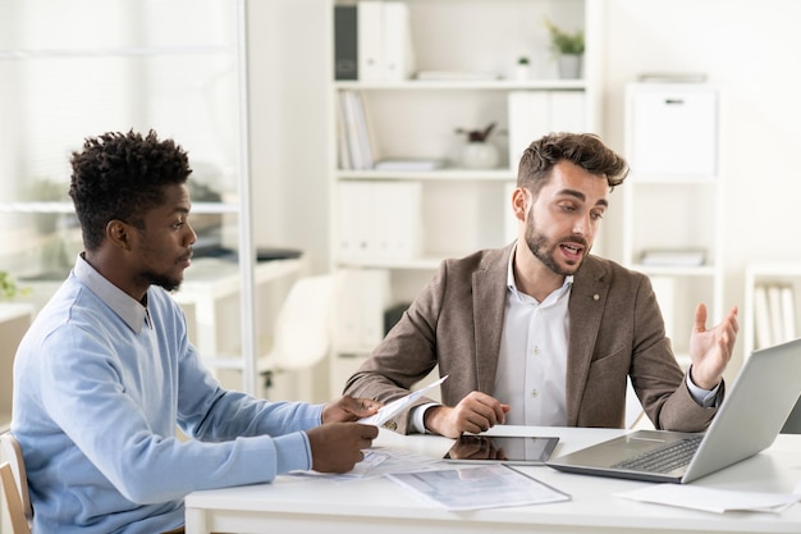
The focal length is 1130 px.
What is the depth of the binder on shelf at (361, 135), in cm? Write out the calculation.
Edge pixels: (358, 93), (365, 169)
True size ≈ 30.3 cm
Apparent size = √((365 − 358)² + (169 − 93)²) = 76 px
Distance from the camera = focal length × true size / apparent size = 1130 × 30.3 / 76 = 450.5 cm
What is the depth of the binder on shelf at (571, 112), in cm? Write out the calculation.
Edge pixels: (568, 91), (568, 132)
True size ≈ 15.5 cm
Apparent size = 132 − 91 = 41 px
Distance from the camera = focal length × true size / apparent size = 1130 × 15.5 / 41 = 427.2 cm
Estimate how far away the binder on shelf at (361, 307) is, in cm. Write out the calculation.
Edge pixels: (364, 269), (359, 355)
True size ≈ 34.7 cm
Apparent size = √((364 − 359)² + (355 − 269)²) = 86 px
Distance from the camera = focal length × true size / apparent size = 1130 × 34.7 / 86 = 455.9 cm
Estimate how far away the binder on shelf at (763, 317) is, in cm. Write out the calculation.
Edge pixels: (762, 285), (764, 348)
True size ≈ 23.4 cm
Apparent size = √((764 − 762)² + (348 − 285)²) = 63 px
Distance from the camera = focal length × true size / apparent size = 1130 × 23.4 / 63 = 419.7 cm
